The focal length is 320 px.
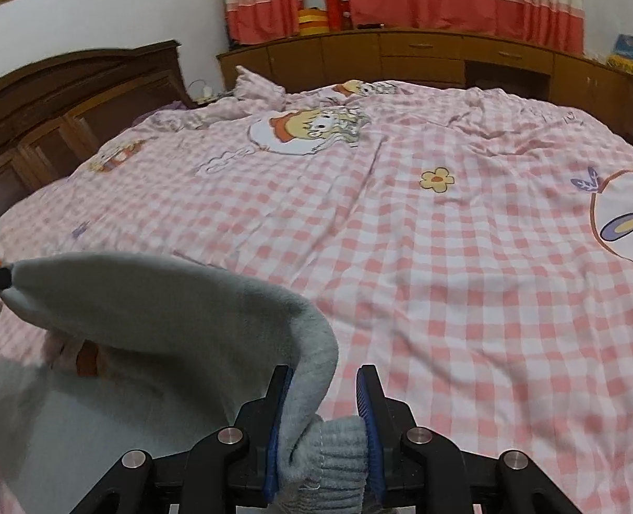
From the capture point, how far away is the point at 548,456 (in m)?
0.15

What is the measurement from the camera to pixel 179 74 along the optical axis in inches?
63.05

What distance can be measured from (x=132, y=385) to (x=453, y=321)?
31.1 centimetres

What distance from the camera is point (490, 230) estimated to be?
13.78 inches

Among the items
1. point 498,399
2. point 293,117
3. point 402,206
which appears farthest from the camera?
point 293,117

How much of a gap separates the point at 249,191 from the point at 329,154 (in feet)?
0.49

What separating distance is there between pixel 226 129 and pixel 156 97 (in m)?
1.01

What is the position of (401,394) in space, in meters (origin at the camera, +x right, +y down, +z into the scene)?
(0.066, 0.105, 0.225)

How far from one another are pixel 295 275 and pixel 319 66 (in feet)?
6.63

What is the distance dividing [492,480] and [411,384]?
184 millimetres

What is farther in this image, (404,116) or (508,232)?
(404,116)

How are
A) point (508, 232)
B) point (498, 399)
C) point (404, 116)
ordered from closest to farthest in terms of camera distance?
point (498, 399) < point (508, 232) < point (404, 116)

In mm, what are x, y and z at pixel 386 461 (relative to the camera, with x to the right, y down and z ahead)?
(16, 48, 63)

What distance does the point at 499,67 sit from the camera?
1.54 meters

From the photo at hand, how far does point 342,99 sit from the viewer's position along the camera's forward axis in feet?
3.26

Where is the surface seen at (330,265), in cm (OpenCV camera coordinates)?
(1.5, 1.0, 35.0)

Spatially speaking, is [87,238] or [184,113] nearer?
[87,238]

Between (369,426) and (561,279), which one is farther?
(561,279)

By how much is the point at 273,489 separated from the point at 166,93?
1905 millimetres

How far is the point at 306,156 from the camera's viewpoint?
58.1cm

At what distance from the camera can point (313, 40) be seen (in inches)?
70.42

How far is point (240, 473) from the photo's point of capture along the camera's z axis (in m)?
0.06

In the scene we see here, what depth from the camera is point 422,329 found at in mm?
263
